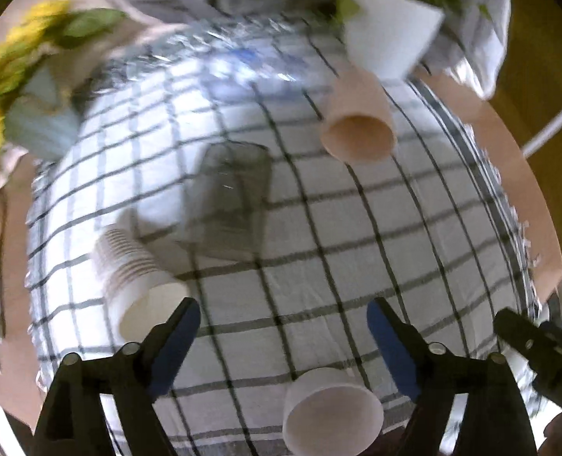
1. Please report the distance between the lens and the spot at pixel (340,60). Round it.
roughly 0.31 m
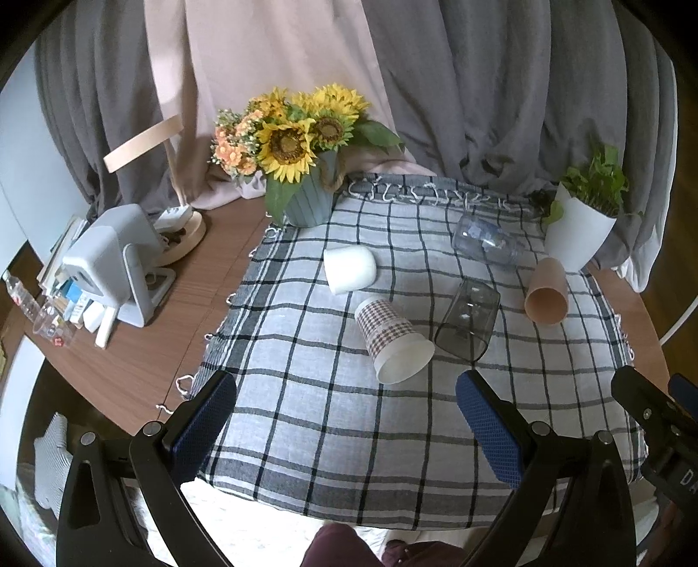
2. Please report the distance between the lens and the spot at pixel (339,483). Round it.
roughly 0.24 m
